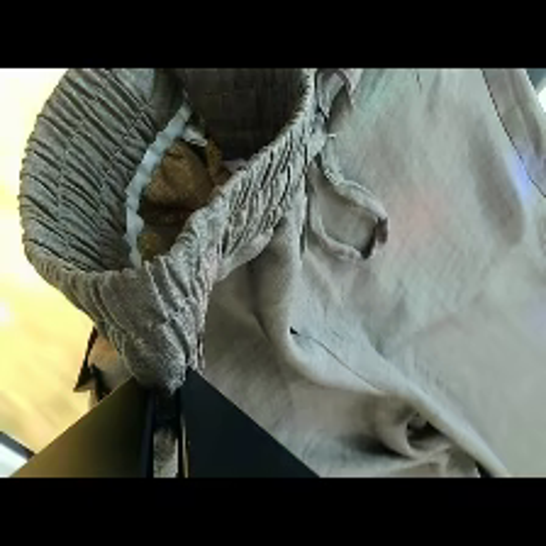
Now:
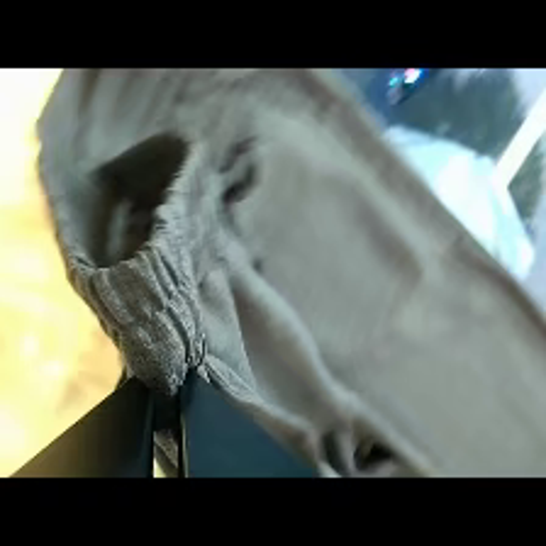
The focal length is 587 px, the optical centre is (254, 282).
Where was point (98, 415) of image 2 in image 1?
on the gripper
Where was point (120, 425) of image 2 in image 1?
on the gripper
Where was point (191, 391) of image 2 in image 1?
on the gripper
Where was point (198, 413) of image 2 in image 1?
on the gripper
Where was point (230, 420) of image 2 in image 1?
on the gripper
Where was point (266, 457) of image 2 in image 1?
on the gripper
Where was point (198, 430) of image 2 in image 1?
on the gripper
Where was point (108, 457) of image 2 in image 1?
on the gripper
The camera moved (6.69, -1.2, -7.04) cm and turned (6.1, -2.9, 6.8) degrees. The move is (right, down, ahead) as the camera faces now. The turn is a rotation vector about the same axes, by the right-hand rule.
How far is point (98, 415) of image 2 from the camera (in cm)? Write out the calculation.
Same point in image 1: it moves with the camera, so can't triangulate
Depth ~ 12.5 cm
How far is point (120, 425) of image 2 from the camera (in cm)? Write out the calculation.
Same point in image 1: it moves with the camera, so can't triangulate
Depth ~ 11.9 cm
